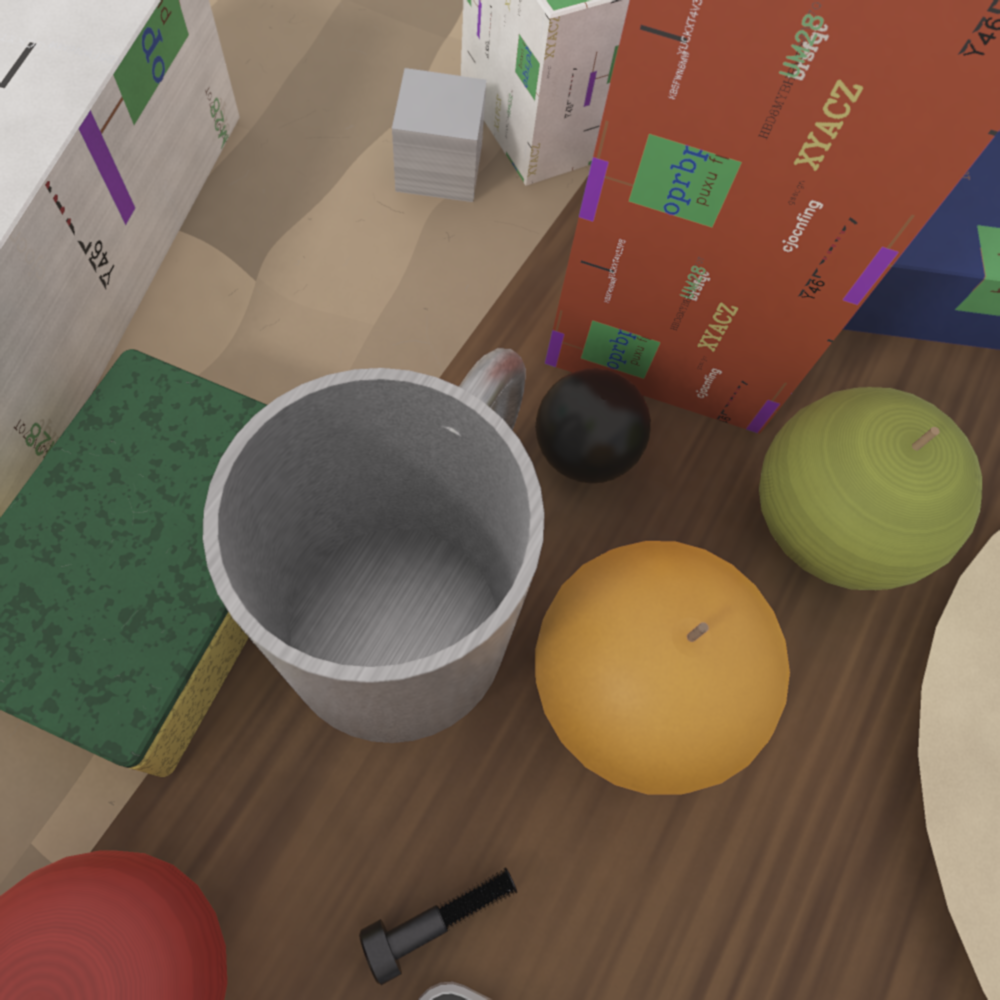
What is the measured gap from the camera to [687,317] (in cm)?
26.7

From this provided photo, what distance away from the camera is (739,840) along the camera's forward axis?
254 millimetres

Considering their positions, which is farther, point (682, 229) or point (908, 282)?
point (908, 282)

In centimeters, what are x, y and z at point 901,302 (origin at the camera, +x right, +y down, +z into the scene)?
(15.4, -7.6, 31.5)

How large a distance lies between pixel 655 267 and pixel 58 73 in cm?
19.7

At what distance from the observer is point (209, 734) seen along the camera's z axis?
0.255m

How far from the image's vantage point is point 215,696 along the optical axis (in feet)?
0.851

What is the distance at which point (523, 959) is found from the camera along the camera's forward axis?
0.237m

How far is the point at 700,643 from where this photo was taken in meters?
0.209

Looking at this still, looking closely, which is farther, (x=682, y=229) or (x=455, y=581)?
(x=455, y=581)

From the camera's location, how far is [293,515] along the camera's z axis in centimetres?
23.2

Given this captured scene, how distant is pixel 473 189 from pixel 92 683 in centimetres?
23.6

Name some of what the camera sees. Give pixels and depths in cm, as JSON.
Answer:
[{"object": "mug", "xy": [381, 541], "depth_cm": 27.9}, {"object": "block", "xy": [438, 134], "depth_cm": 31.6}]

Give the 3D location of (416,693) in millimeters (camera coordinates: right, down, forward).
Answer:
(-19, 44, 185)

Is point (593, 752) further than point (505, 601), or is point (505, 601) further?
point (593, 752)

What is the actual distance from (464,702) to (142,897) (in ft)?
0.301

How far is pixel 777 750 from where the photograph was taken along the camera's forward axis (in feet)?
0.873

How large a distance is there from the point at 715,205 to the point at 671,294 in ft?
0.130
